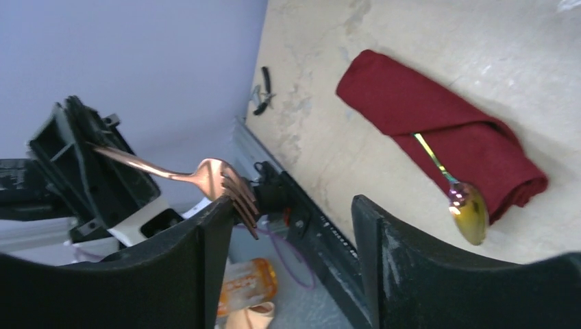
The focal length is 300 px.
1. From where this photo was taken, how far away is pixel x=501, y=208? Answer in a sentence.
I'd say 278 mm.
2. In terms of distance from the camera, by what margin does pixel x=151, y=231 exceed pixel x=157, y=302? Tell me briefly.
243 mm behind.
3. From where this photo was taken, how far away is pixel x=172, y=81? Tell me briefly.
Depth: 673 mm.
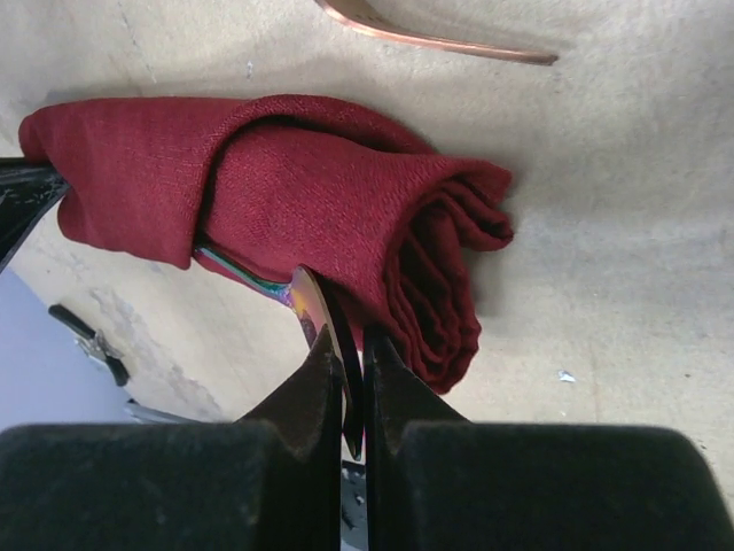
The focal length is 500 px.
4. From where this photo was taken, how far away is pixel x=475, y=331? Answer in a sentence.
I'd say 162 mm.
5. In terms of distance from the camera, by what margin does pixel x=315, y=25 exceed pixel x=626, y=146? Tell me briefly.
25 mm behind.
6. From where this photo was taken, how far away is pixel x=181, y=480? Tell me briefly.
Depth: 32 mm.
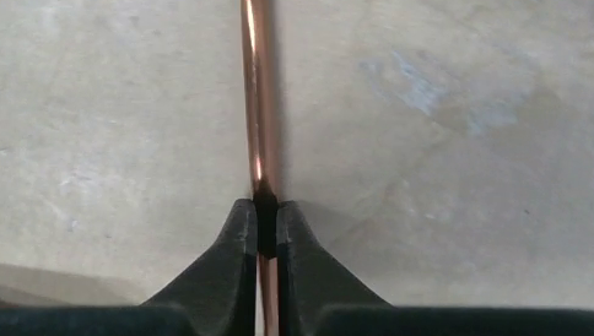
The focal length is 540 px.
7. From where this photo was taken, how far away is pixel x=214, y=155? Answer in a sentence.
I'd say 147 mm.
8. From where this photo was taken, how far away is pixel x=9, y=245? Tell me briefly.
Depth: 156 mm.
